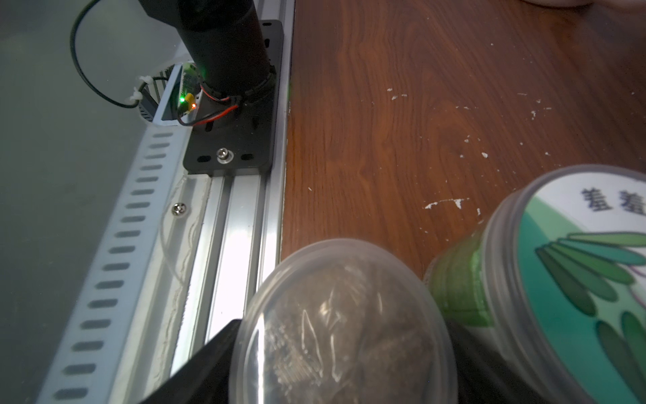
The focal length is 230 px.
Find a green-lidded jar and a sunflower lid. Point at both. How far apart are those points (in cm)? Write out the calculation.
Green-lidded jar: pixel (541, 282), depth ~ 7.1 cm
Sunflower lid: pixel (579, 257), depth ~ 7.3 cm
Gap across the image ~ 1.6 cm
Depth gap = 7.3 - 7.1 = 0.2 cm
Total distance = sqrt(gap across the image**2 + depth gap**2) = sqrt(1.6**2 + 0.2**2) = 1.6 cm
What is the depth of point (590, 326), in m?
0.065
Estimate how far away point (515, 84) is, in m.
0.245
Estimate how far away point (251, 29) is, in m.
0.188
